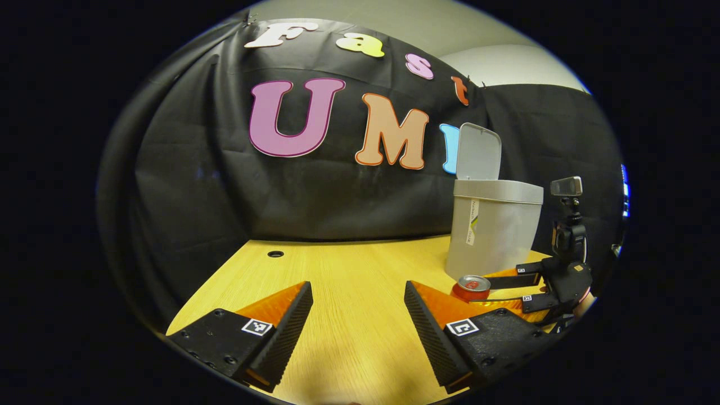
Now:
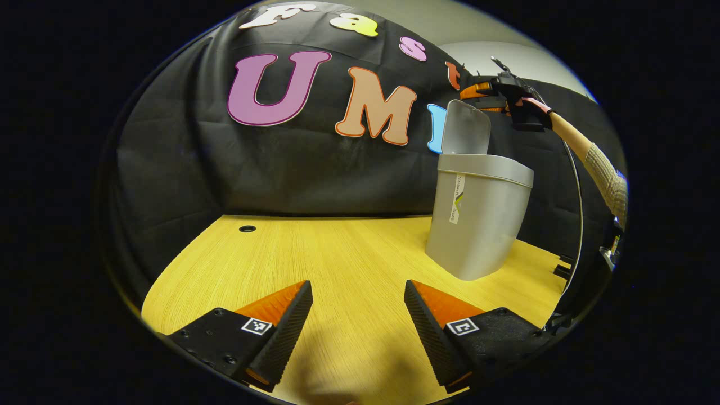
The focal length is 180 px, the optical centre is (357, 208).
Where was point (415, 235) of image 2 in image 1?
[434, 256]
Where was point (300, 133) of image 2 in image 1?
[322, 164]
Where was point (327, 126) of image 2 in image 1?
[347, 156]
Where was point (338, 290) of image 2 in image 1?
[367, 310]
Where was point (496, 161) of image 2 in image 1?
[507, 185]
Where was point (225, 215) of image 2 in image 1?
[252, 240]
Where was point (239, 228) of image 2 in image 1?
[268, 253]
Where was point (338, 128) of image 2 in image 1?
[358, 158]
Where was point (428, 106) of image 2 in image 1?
[441, 126]
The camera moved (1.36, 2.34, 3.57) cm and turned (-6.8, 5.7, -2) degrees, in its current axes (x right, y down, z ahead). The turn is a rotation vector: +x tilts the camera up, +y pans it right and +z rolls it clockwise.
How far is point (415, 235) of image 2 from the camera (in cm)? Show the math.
In image 1: (434, 256)
Lens distortion: too large to triangulate
Estimated depth: about 55.6 cm
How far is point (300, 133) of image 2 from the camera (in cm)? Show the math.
In image 1: (322, 164)
Lens distortion: too large to triangulate
Estimated depth: about 46.4 cm
